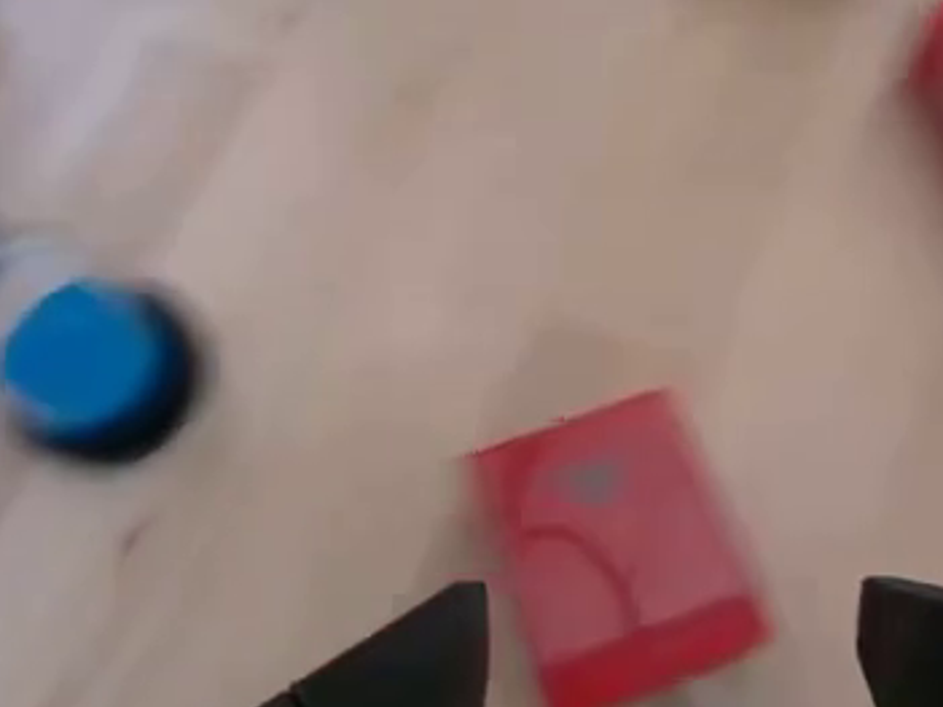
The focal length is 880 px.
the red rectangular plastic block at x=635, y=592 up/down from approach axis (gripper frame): Down by 2 cm.
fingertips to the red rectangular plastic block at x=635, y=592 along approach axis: 5 cm.
